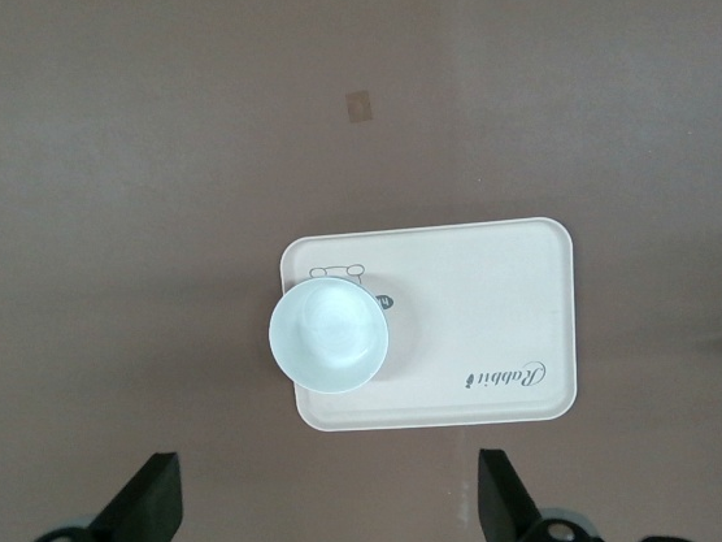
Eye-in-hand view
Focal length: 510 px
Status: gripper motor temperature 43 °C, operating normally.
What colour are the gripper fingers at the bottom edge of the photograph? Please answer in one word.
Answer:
Black
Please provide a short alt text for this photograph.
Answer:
A pale bowl rests on one end of a white rectangular tray, with two dark gripper fingers at the lower edge.
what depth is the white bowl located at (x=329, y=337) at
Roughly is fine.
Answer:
Around 54 cm.
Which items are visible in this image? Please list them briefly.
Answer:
Bowl, tray, two gripper fingers
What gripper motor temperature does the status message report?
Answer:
The reported gripper motor temperature is 43 °C.
